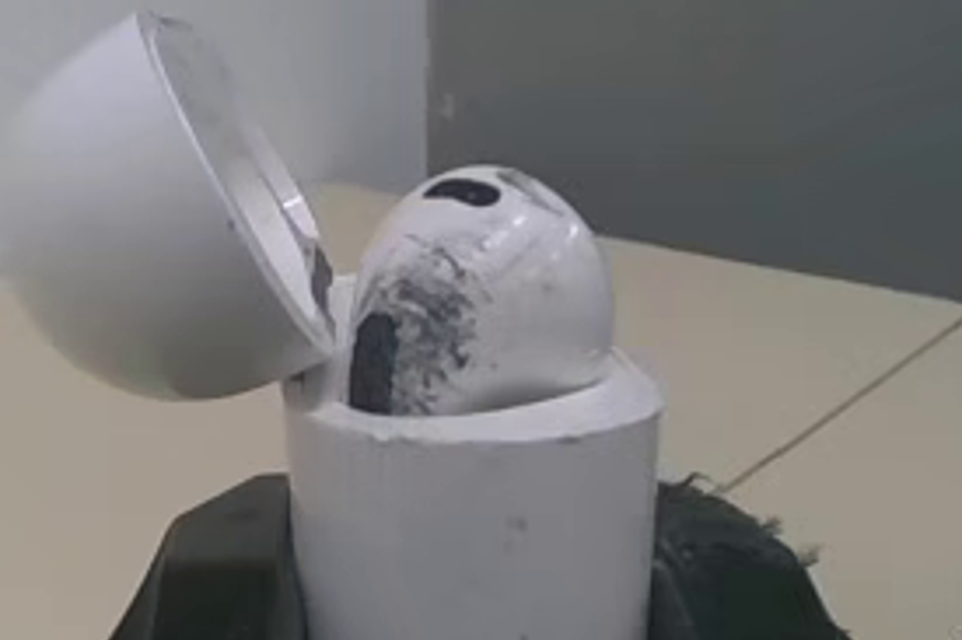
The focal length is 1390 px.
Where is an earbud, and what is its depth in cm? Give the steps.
Position in the image: (484, 281)
Edge pixels: (355, 292), (610, 292)
Size in the image = 610 − 355 = 255 px
Physical size ≈ 1.4 cm
Depth = focal length × physical size / size in the image = 1390 × 1.4 / 255 = 7.6 cm
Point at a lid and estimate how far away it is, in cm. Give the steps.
Position in the image: (159, 229)
Edge pixels: (54, 73), (247, 390)
Size in the image = √((247 − 54)² + (390 − 73)²) = 371 px
Physical size ≈ 1.9 cm
Depth = focal length × physical size / size in the image = 1390 × 1.9 / 371 = 7.1 cm
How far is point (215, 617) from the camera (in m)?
0.071
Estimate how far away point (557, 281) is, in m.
0.073
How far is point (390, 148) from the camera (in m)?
0.856
